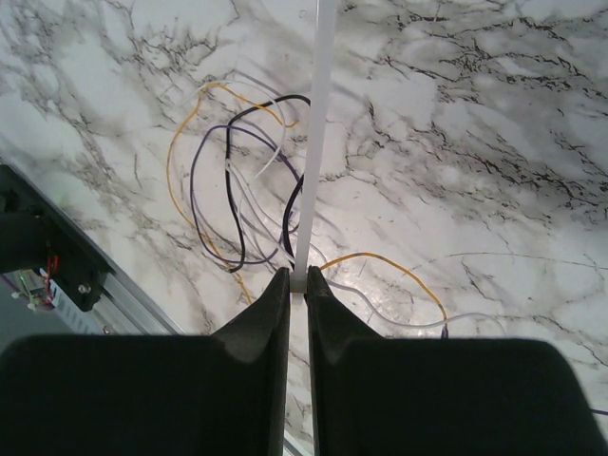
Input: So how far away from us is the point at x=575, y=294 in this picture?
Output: 7.9 inches
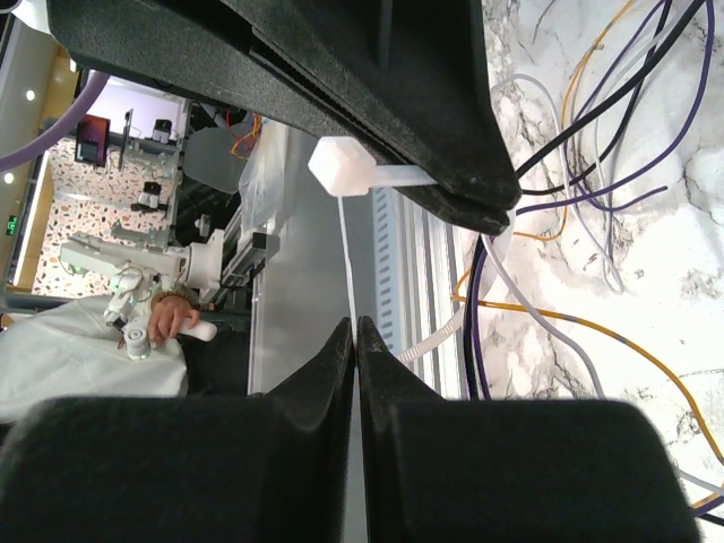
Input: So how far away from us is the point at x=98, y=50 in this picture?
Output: 4.4 inches
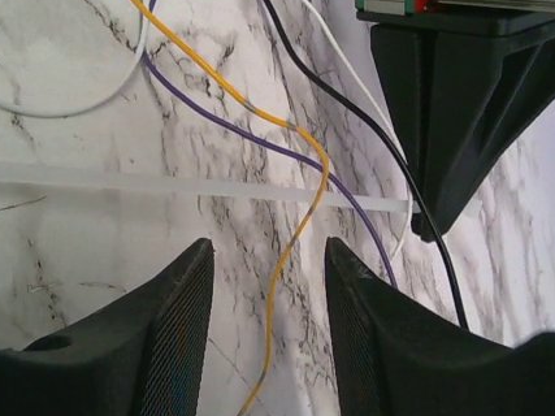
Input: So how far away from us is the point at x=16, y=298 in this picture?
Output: 5.0 inches
